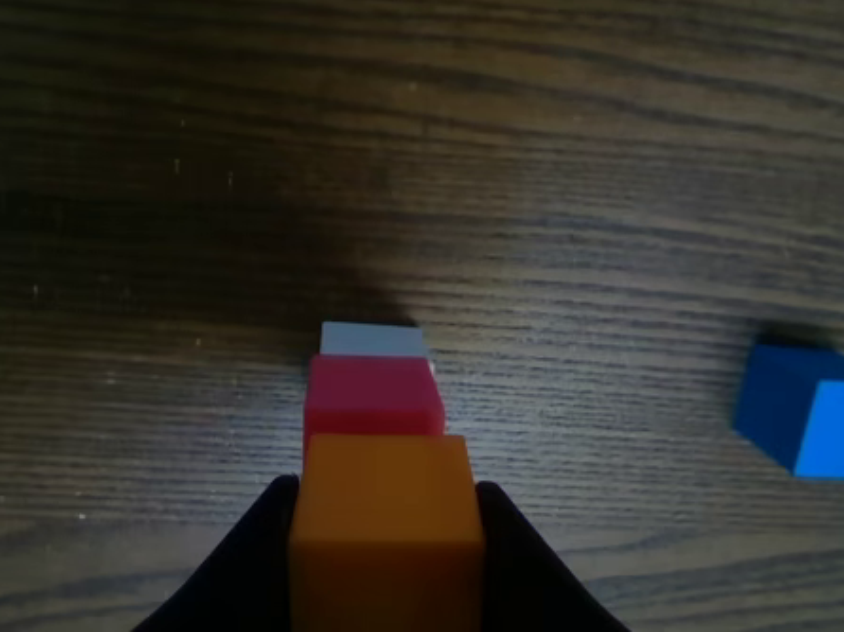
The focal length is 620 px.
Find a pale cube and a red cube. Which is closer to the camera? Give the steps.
Pale cube: pixel (375, 341), depth ~ 15.2 cm
Red cube: pixel (375, 402), depth ~ 11.5 cm
Compare the depths: 11.5 < 15.2
Closer: red cube
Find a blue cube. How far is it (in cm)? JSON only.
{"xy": [827, 411], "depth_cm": 14.7}
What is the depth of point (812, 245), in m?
0.164
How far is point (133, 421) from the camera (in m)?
0.164
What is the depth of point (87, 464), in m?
0.166
